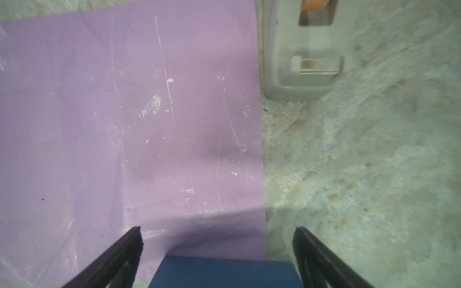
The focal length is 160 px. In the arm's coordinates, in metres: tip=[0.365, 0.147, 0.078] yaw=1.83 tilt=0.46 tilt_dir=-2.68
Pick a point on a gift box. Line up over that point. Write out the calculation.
Gift box: pixel (224, 271)
Spot straight below the gripper: (223, 198)
Error right in the picture ≈ 0.001 m
Error up in the picture ≈ -0.057 m
Picture right, in the arm's axes = (cos(yaw), sin(yaw)) = (cos(1.83), sin(1.83)) = (-0.256, 0.967)
Picture up, in the arm's axes = (-sin(yaw), cos(yaw)) = (-0.967, -0.256)
Move = error right · picture right + error up · picture up = 0.001 · (-0.256, 0.967) + (-0.057) · (-0.967, -0.256) = (0.055, 0.016) m
Goal = tip + move = (0.365, 0.147) + (0.055, 0.016) = (0.420, 0.163) m
Length of the move = √(0.055² + 0.016²) = 0.057 m
Already lined up (within 0.02 m)? 0.057 ≥ 0.02, so no
